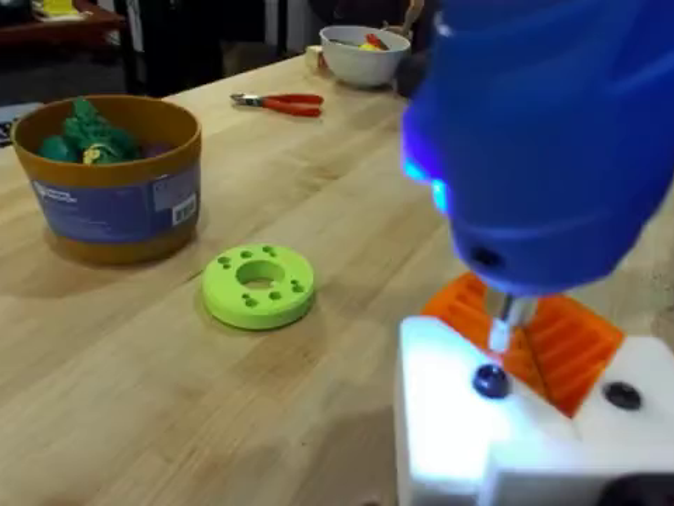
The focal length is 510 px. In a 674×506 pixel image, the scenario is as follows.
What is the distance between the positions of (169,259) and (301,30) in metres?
2.139

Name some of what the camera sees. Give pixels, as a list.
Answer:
- white plastic holder [494, 420]
- dark screw [490, 380]
- blue-purple band [111, 211]

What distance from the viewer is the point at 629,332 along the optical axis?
0.419 metres

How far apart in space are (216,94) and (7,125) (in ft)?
2.976

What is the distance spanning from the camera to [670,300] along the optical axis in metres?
0.460

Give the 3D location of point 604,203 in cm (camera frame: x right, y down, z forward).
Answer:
(4.2, -0.8, 7.7)

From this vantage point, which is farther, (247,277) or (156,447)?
(247,277)

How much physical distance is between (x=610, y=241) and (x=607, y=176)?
1.4cm

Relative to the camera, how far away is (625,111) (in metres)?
0.067

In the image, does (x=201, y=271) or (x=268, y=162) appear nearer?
(x=201, y=271)

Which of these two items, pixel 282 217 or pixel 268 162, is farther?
pixel 268 162

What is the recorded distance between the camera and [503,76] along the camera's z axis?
71 mm

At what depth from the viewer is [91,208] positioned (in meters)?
0.395

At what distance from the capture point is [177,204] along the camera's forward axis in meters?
0.427

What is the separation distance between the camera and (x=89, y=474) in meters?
0.293

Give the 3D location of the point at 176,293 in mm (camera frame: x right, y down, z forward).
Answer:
(-127, 32, 419)

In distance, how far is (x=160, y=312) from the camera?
0.400 meters

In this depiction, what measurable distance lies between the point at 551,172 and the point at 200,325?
0.350 meters
